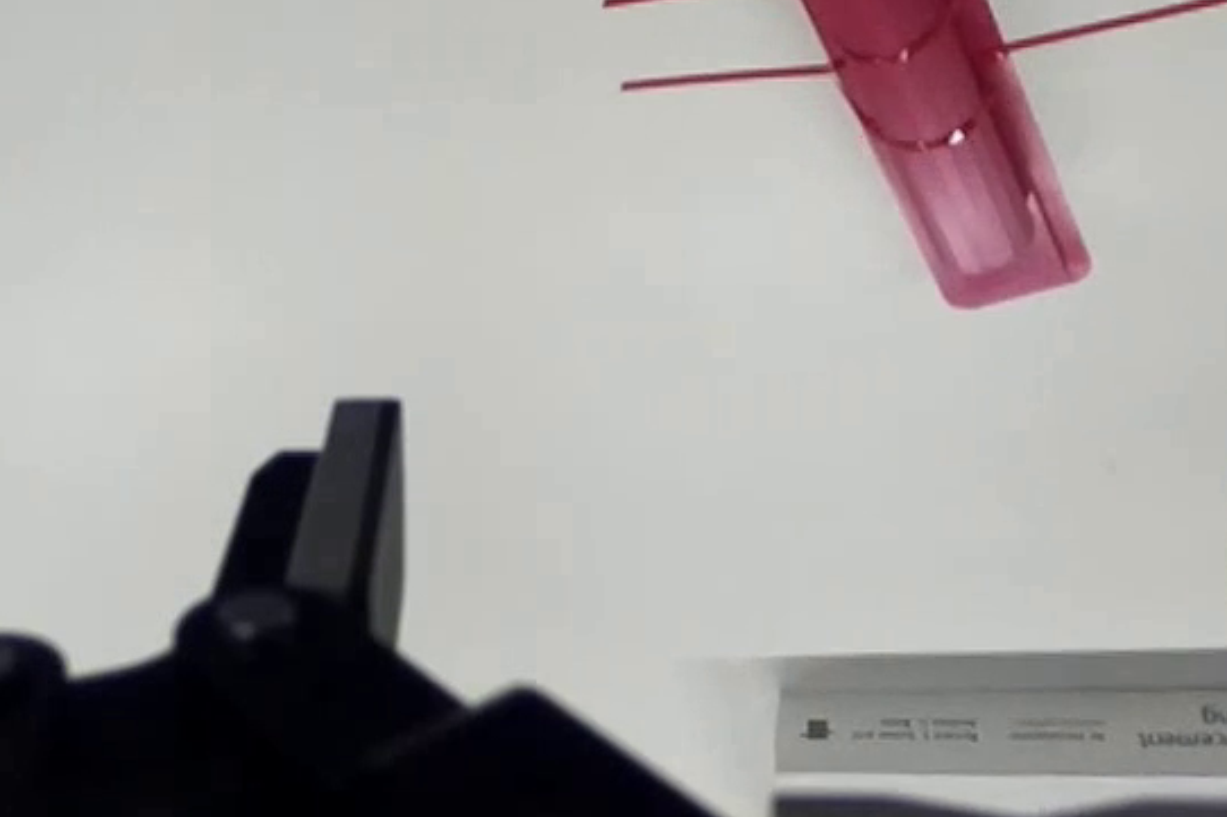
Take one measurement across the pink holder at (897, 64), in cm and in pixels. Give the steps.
Real size ≈ 4.4 cm
Opposite edges: (834, 76), (992, 15)
Apparent size = sqrt((992 - 834)^2 + (76 - 15)^2) = 169 px
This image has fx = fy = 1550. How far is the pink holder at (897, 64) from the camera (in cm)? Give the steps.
Depth = focal length * real size / apparent size = 1550 * 4.4 / 169 = 40.4 cm
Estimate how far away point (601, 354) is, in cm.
52.6
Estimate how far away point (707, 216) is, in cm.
47.7
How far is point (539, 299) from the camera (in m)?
0.512
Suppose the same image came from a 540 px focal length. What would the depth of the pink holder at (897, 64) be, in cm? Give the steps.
Depth = focal length * real size / apparent size = 540 * 4.4 / 169 = 14.1 cm
